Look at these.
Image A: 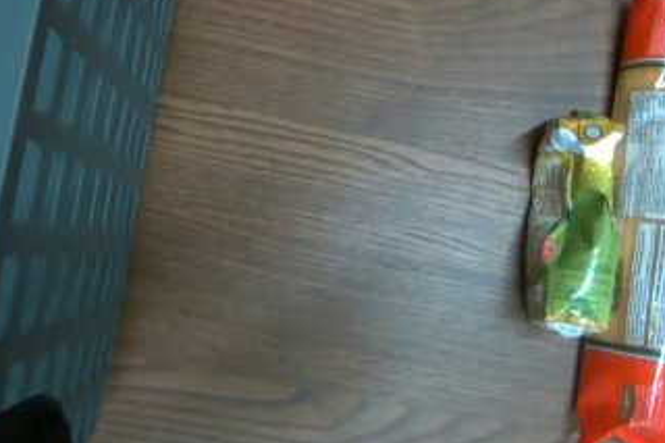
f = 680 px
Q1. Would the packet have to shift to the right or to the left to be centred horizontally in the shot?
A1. left

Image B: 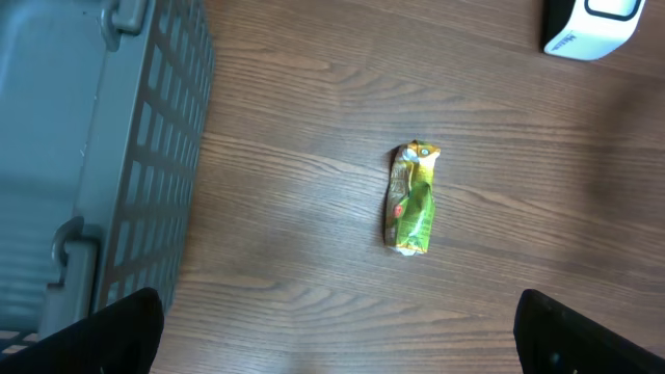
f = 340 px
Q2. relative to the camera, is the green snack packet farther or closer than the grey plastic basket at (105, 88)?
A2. farther

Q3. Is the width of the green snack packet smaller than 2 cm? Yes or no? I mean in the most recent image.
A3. no

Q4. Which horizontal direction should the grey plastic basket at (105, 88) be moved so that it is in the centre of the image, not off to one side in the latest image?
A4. right

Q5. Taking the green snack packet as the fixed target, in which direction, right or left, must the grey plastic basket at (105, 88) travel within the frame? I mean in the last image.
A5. right

